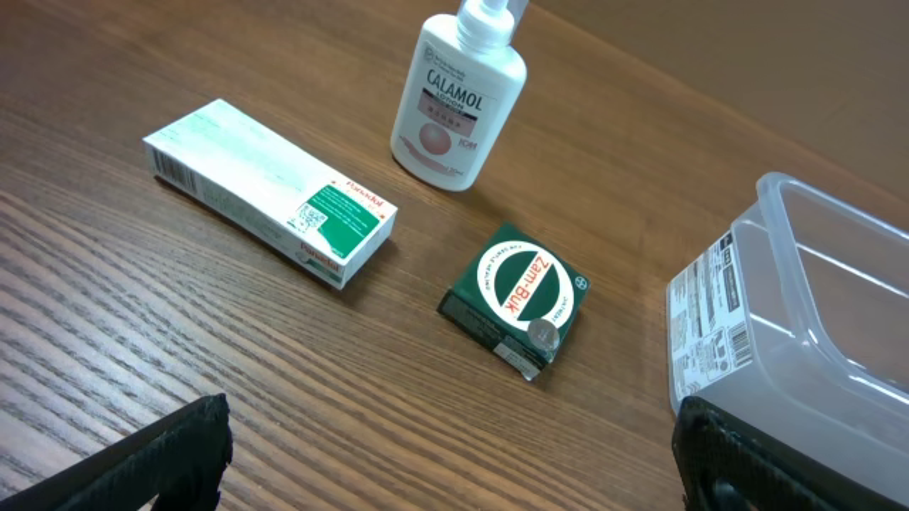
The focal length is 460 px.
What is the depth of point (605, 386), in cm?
25.7
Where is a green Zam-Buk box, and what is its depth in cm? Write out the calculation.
Pixel: (513, 300)
Opposite edges: (472, 264), (566, 335)
Apparent span = √((566 − 472)² + (335 − 264)²) = 118 px
Physical span ≈ 6.1 cm
Distance = focal length × physical span ÷ apparent span = 460 × 6.1 ÷ 118 = 23.8 cm
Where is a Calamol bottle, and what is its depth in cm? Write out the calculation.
Pixel: (469, 70)
Opposite edges: (410, 73), (512, 102)
Apparent span = √((512 − 410)² + (102 − 73)²) = 106 px
Physical span ≈ 6.0 cm
Distance = focal length × physical span ÷ apparent span = 460 × 6.0 ÷ 106 = 26.0 cm
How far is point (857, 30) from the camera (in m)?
0.473
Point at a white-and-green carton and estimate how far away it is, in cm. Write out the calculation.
Pixel: (219, 155)
Opposite edges: (170, 124), (373, 252)
Apparent span = √((373 − 170)² + (252 − 124)²) = 240 px
Physical span ≈ 12.2 cm
Distance = focal length × physical span ÷ apparent span = 460 × 12.2 ÷ 240 = 23.4 cm
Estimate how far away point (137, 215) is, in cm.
22.7
